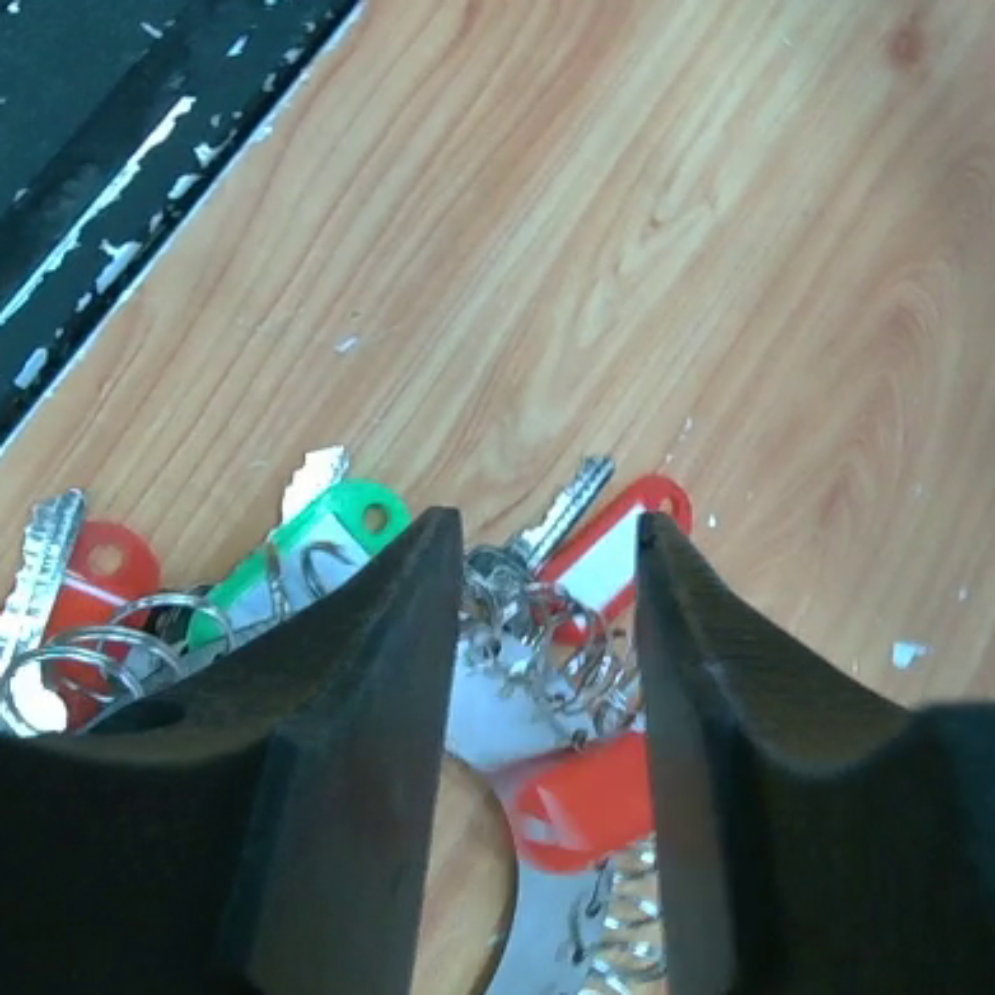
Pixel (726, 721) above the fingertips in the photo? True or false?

False.

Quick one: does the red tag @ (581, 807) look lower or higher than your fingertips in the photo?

In the photo, the red tag @ (581, 807) appears lower than the fingertips.

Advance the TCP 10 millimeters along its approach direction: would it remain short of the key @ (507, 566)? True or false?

true

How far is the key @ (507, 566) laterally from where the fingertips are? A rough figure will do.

For the key @ (507, 566): 0.01 meters to the left.

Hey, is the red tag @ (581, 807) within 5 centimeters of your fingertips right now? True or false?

false

